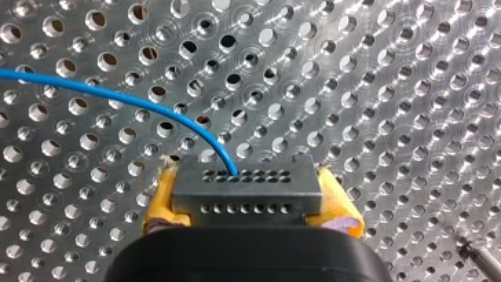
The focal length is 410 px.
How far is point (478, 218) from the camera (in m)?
0.26
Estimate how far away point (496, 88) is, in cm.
22.9
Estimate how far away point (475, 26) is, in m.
0.21
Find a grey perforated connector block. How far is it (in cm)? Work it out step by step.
Position in the image: (269, 196)
Edges: (173, 192), (319, 190)
Apparent span = √((319 − 173)² + (192 − 190)²) = 146 px
True span ≈ 4.2 cm
Distance = focal length × true span / apparent span = 410 × 4.2 / 146 = 11.8 cm
